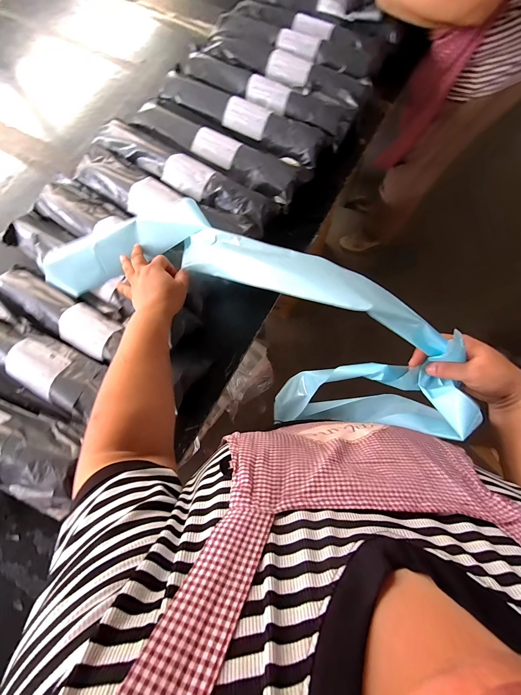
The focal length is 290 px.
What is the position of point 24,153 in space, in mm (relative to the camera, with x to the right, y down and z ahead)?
(-570, -467, 691)

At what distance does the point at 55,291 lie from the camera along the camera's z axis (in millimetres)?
528

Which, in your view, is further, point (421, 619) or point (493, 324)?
point (493, 324)

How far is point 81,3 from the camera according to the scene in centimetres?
83.1

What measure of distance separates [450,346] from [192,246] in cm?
41.4

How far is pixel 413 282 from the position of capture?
1.516 m

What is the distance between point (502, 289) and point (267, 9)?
4.058 ft

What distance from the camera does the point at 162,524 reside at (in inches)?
8.78

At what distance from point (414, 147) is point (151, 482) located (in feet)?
4.046

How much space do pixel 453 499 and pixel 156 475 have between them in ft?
0.877

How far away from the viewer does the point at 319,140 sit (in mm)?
614

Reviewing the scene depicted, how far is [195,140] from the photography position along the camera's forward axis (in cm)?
61.9

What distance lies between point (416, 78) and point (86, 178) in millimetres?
946

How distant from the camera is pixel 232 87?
656mm

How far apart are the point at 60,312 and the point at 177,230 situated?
0.256 metres

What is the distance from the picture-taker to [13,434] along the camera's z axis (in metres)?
0.460

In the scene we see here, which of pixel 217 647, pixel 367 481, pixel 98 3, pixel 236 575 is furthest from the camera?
pixel 98 3

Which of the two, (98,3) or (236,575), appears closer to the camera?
(236,575)

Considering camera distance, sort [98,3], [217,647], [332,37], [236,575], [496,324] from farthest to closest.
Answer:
[496,324] → [98,3] → [332,37] → [236,575] → [217,647]

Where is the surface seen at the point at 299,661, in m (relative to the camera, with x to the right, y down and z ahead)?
(0.019, 0.153, 0.140)

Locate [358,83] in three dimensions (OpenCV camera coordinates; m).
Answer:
(0.224, -0.604, 0.656)

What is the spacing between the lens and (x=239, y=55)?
2.239 feet

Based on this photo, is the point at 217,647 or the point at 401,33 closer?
the point at 217,647
